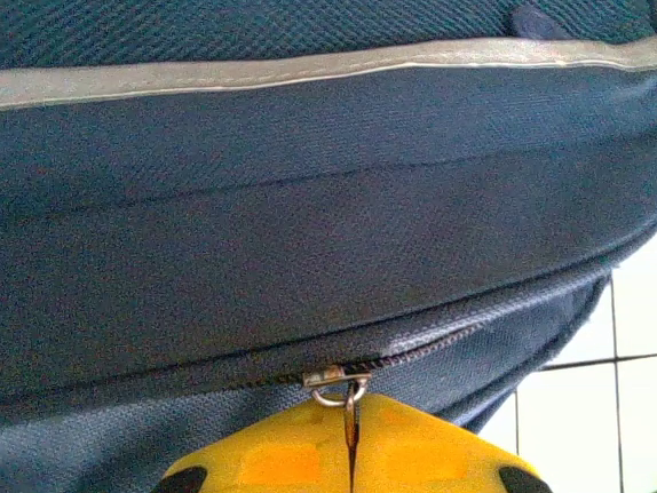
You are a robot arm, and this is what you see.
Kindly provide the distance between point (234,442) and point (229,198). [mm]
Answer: 46mm
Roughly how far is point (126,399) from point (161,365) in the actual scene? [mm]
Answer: 8mm
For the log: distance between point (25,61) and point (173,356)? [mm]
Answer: 57mm
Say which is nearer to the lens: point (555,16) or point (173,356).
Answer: point (173,356)
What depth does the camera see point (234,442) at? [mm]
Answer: 70mm
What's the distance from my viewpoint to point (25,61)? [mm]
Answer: 79mm
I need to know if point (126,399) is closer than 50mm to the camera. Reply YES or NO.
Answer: NO
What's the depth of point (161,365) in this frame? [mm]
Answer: 79mm
